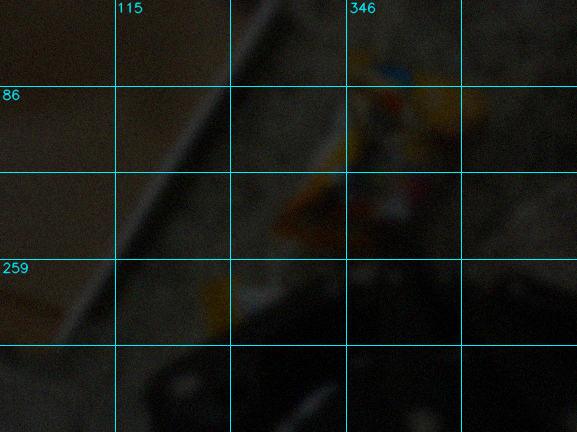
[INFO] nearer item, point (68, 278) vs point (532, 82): point (532, 82)
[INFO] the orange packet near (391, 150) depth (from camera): 22.6cm
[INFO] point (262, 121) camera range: 34.8cm
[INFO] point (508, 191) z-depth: 26.9cm
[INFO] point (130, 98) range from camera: 32.9cm
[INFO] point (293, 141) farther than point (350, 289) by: 23.3cm
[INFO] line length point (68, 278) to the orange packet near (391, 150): 28.4cm
